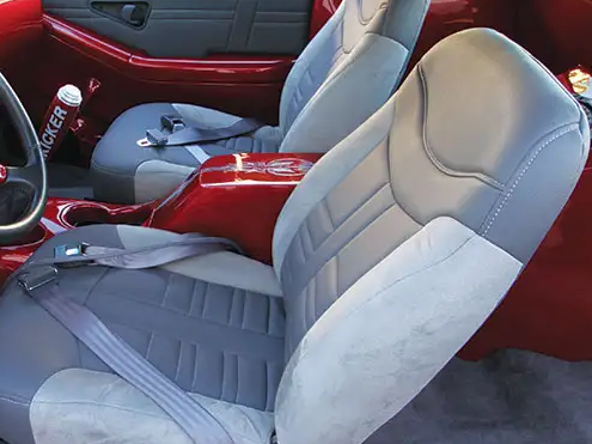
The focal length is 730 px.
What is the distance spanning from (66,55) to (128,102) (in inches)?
11.3

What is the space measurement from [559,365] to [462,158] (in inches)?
32.4

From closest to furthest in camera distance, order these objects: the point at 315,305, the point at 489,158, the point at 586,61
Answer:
the point at 489,158 < the point at 315,305 < the point at 586,61

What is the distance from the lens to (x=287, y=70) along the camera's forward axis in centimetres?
274

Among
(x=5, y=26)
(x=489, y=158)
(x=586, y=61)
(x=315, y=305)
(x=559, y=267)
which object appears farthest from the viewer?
(x=5, y=26)

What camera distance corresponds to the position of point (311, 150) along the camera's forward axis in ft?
5.99

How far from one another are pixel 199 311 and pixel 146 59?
160 cm

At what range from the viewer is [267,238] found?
1.61m

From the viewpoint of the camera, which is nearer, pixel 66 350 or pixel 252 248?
pixel 66 350

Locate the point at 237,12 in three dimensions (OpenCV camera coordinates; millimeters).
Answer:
(-223, -771, 2714)

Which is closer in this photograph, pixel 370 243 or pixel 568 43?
pixel 370 243

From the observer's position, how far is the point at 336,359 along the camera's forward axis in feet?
3.27

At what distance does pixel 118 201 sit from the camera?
2.24 m

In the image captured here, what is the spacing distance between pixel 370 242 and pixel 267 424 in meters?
0.33

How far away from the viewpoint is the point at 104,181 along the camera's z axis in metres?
2.21

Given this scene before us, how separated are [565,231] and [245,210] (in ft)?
2.09

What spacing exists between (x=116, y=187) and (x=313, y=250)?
1088 mm

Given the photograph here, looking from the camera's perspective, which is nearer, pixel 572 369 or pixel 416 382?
pixel 416 382

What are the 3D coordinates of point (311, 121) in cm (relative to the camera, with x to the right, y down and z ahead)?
(3, -25, 183)

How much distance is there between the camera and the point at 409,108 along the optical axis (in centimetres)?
123

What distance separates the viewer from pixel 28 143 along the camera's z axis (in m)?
1.62

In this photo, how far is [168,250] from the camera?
1.49 meters

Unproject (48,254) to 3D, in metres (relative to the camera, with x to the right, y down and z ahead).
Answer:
(-0.51, 0.07, 1.44)
